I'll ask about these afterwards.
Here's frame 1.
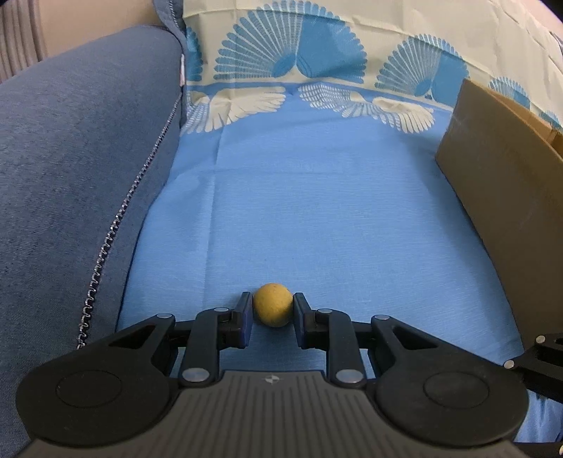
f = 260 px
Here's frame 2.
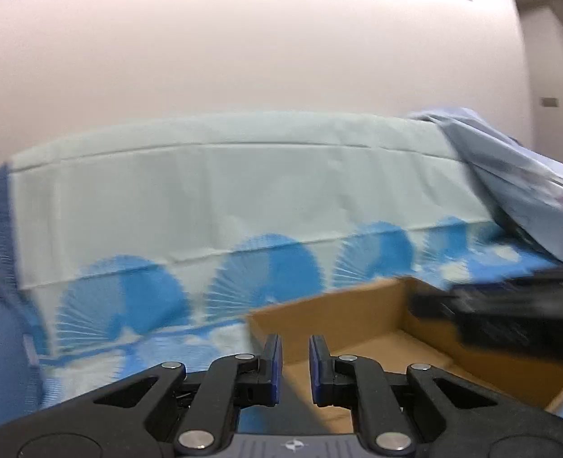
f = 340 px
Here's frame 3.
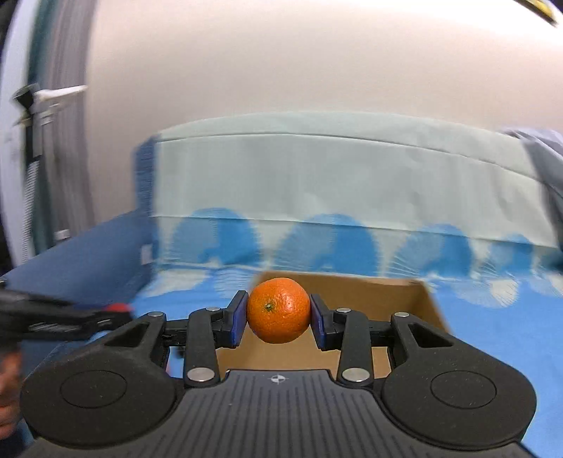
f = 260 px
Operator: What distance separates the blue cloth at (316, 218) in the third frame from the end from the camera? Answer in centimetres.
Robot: 23.2 cm
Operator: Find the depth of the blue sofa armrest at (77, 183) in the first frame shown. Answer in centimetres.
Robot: 12.4 cm
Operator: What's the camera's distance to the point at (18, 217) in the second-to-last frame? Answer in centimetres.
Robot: 48.8 cm
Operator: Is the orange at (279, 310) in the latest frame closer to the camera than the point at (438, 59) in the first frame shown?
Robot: Yes
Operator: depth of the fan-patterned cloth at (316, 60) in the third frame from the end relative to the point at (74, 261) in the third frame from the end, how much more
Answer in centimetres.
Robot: 27.1 cm
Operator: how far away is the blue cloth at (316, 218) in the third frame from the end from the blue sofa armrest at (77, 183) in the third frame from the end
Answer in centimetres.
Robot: 19.2 cm
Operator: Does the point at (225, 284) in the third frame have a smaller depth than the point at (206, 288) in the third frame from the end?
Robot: No
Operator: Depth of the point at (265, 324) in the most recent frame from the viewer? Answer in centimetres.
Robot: 11.5 cm
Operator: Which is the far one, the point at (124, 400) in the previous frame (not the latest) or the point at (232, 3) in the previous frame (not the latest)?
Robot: The point at (232, 3) in the previous frame (not the latest)
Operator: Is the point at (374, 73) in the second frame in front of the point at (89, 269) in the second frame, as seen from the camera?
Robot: No
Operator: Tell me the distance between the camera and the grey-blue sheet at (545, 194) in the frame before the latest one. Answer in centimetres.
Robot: 82.8 cm
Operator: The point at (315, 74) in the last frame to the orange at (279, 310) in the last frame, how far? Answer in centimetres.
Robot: 80.2 cm
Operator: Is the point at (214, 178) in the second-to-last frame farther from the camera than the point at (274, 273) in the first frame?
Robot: Yes
